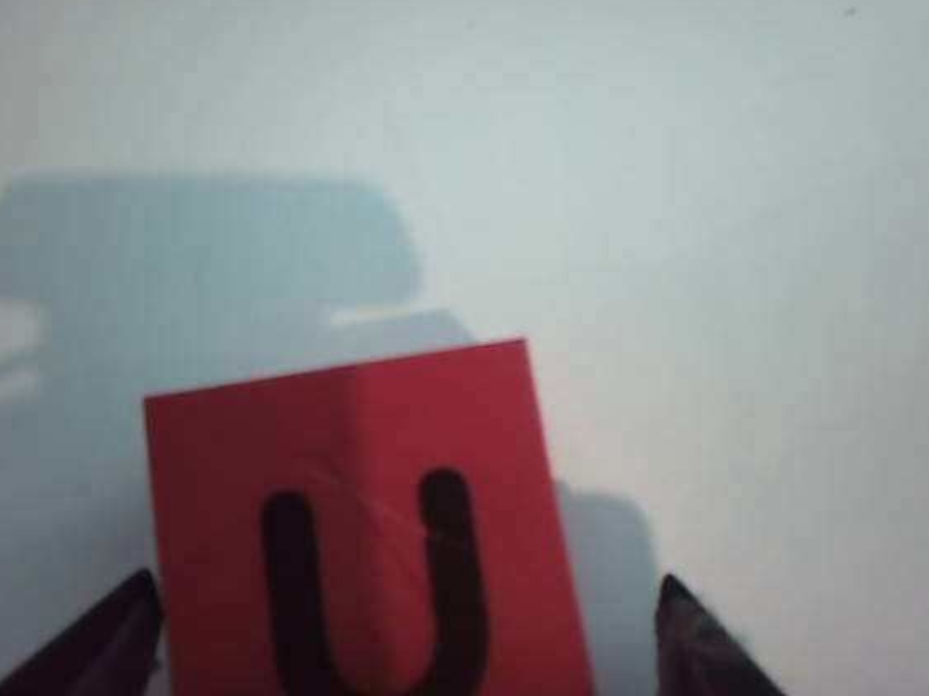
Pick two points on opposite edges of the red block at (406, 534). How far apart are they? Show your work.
True size ≈ 5.0 cm
Edges: (161, 562), (558, 517)
Size in pixels = √((558 - 161)² + (562 - 517)²) = 400 px
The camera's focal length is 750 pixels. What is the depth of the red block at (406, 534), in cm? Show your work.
Depth = focal length · true size / size in pixels = 750 · 5.0 / 400 = 9.4 cm
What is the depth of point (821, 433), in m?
0.150
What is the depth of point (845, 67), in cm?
16.5
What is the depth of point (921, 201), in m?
0.160
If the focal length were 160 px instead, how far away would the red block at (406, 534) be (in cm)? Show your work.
Depth = focal length · true size / size in pixels = 160 · 5.0 / 400 = 2.0 cm
